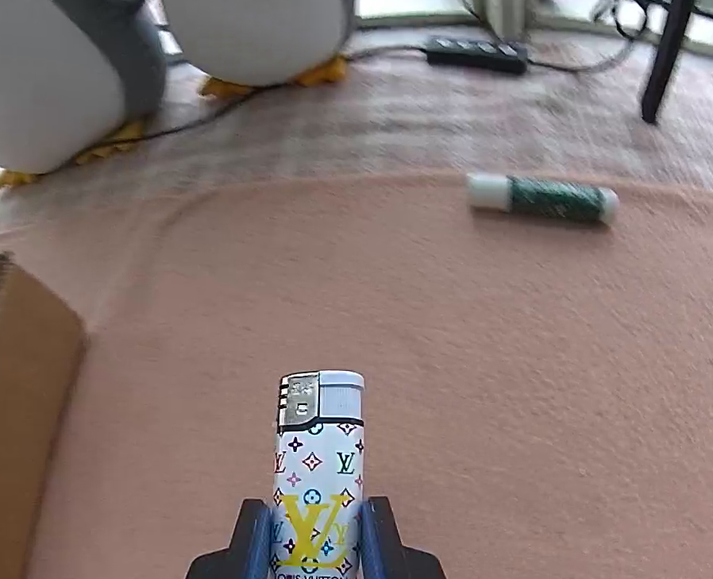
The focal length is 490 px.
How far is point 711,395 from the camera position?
0.531 feet

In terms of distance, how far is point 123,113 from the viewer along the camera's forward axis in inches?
12.20

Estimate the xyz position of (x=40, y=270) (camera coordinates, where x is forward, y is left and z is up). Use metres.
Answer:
(0.270, 0.202, 0.021)

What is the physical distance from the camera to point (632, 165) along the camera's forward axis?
0.24 meters

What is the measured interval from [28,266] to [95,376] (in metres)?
0.12

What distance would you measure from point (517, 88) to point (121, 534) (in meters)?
0.33

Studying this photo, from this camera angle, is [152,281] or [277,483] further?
[152,281]

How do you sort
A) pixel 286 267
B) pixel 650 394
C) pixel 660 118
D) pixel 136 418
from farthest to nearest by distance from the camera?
pixel 660 118 → pixel 286 267 → pixel 136 418 → pixel 650 394

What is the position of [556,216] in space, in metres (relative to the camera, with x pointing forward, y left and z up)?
(0.219, -0.095, 0.038)

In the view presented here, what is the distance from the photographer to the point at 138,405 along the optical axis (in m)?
0.20

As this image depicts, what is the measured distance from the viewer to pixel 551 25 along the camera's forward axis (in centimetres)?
32.0

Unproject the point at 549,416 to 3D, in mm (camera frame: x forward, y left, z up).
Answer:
(171, -74, -45)

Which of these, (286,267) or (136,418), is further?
(286,267)

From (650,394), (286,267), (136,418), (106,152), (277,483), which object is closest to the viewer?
(277,483)

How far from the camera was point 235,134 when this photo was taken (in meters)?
0.30

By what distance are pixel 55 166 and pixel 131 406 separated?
9.31 inches

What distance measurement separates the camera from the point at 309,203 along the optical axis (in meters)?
0.25

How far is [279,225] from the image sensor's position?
24.5 centimetres

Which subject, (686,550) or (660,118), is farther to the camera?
(660,118)

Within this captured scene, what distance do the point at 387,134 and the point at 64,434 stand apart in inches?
9.24

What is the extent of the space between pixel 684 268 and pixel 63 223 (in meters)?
0.37

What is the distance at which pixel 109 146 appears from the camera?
0.32 m

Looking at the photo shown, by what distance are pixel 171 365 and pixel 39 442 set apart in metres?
0.07
